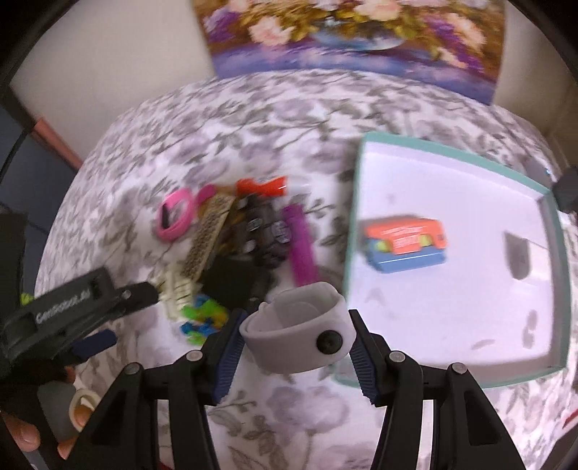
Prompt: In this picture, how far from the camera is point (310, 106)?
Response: 25.8cm

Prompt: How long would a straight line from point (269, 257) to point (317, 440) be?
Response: 16.6cm

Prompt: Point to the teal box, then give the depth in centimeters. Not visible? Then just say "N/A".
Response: (356, 203), 17.6cm

